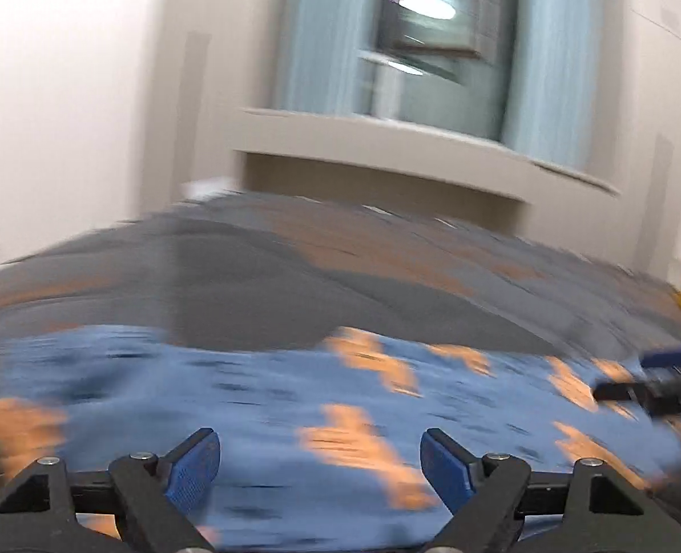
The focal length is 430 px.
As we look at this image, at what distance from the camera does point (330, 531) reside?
5.88 inches

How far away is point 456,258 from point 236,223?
1.460ft

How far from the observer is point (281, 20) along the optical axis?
2071 millimetres

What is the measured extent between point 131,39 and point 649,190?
260.5cm

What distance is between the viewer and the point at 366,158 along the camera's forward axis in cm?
184.2

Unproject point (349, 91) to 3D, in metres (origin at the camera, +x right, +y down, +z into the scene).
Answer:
(0.054, -1.005, 2.172)

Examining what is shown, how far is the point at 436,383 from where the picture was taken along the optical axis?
0.295 meters

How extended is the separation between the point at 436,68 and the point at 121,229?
2.415 metres

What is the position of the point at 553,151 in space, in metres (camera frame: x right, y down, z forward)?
(1.210, -0.743, 2.161)

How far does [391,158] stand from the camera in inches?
72.29

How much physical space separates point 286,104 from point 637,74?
1.885 metres

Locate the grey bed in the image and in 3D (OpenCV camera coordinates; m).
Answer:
(258, 277), at (-0.098, 0.000, 0.511)

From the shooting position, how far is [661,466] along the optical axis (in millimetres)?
222

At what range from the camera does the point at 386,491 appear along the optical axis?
17.0 cm

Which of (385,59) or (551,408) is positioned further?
(385,59)

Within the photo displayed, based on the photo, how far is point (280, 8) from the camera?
2017 mm

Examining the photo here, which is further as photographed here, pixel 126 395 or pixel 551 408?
pixel 551 408
